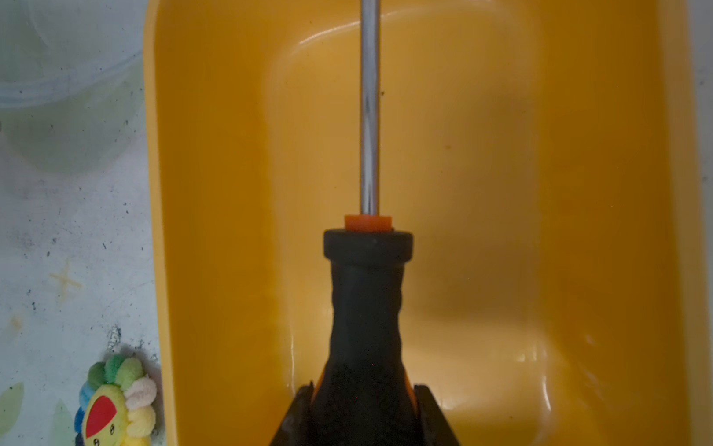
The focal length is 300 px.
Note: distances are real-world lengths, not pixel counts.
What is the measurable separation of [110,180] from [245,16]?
15.4cm

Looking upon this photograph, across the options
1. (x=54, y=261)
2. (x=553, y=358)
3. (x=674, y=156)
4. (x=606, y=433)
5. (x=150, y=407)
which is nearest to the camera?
(x=674, y=156)

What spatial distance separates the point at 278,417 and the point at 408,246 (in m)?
0.13

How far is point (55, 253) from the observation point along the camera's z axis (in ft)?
0.74

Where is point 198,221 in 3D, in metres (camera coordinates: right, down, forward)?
(-0.066, 0.000, 0.127)

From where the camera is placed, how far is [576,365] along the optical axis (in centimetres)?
11.9

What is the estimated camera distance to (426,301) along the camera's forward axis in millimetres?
149

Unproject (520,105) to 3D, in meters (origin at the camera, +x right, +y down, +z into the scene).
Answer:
(0.075, -0.050, 0.133)

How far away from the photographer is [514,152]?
13.5 centimetres

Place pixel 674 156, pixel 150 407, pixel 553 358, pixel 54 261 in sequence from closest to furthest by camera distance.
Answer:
pixel 674 156
pixel 553 358
pixel 150 407
pixel 54 261

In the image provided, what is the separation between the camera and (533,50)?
0.419 ft

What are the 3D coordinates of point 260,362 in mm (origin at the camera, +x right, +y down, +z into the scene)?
(-49, 67, 152)

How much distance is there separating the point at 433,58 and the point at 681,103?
97mm

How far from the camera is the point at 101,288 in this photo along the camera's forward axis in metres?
0.21

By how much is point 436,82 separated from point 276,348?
153 mm

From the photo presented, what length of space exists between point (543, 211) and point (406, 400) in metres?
0.10

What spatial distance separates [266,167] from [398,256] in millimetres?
113

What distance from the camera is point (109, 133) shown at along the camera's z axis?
0.21 meters

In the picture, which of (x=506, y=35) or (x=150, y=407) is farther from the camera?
(x=150, y=407)

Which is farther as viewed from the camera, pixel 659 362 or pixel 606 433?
pixel 606 433

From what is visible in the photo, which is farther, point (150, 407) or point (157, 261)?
point (150, 407)

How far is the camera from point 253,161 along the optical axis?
158 mm

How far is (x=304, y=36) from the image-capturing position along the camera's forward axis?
0.15 meters
